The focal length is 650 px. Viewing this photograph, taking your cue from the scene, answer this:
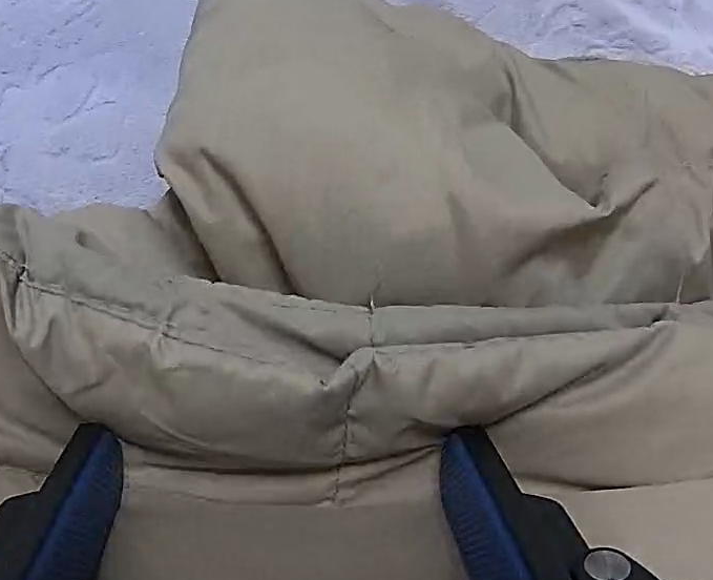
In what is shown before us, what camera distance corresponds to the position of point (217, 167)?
112 millimetres

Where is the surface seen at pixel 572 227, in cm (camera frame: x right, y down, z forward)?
(4.3, -1.2, 12.4)

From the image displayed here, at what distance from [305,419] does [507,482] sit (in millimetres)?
34

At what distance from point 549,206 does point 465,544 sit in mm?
65

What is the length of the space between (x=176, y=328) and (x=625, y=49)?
21.9 centimetres

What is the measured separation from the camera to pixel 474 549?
94 millimetres

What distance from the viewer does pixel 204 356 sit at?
9.9cm

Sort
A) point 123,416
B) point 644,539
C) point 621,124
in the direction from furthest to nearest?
point 621,124, point 644,539, point 123,416

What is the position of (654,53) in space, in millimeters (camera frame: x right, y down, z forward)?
(128, -97, 240)

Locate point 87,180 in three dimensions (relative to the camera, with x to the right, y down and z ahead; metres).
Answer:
(-0.072, -0.030, 0.162)

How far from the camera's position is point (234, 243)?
0.114 meters

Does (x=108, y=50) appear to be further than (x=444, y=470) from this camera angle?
Yes

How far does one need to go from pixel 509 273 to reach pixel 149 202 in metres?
0.096

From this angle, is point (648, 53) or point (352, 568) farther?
point (648, 53)

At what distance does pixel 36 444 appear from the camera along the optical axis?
10.7 centimetres

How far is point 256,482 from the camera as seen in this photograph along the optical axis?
4.46 inches

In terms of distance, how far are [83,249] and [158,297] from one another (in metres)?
0.019

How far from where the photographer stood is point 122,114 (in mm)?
174

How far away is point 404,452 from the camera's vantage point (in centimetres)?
11.6

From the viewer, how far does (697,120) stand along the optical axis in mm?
184

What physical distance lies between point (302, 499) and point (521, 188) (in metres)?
0.071

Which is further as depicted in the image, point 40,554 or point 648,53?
point 648,53

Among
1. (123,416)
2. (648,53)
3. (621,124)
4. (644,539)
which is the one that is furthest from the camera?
(648,53)
